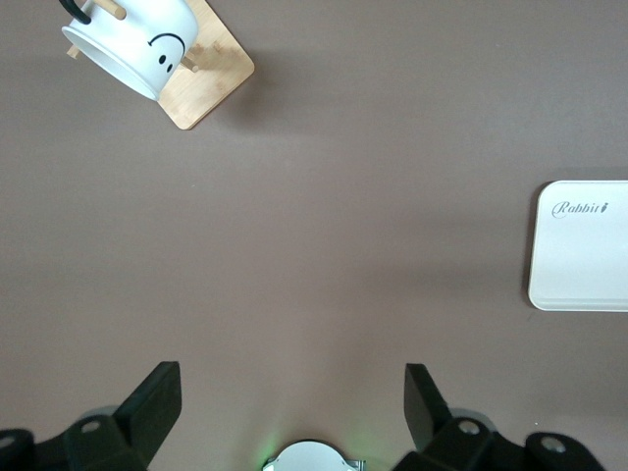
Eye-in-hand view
Of the two, pixel [282, 287] and the white smiley cup located at [131, 44], the farther is pixel [282, 287].
Of pixel [279, 197] and pixel [418, 432], the one nearer the lens is pixel [418, 432].
The direct distance between the white smiley cup located at [131, 44] and pixel [282, 287] works out to 43.8 cm.
Along the camera's viewing axis, pixel [599, 340] is 66.1 cm out.
In this image, the depth of pixel [41, 444] is roughly 10.5 cm.
